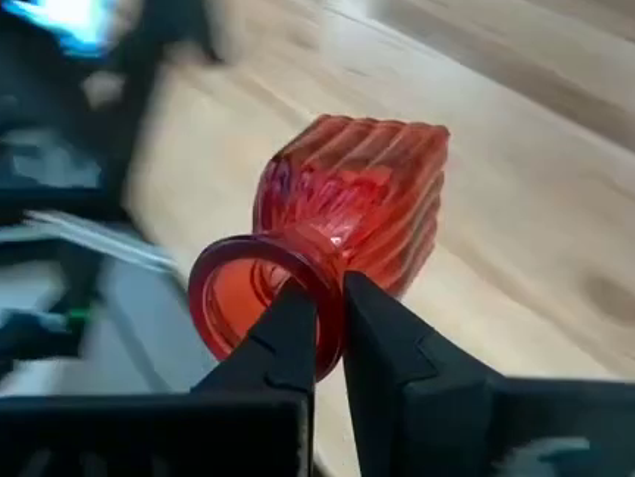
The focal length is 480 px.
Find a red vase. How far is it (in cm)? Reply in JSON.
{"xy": [346, 206], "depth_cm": 12.2}
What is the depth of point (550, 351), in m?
0.263
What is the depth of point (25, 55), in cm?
13.4
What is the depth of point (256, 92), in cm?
41.8
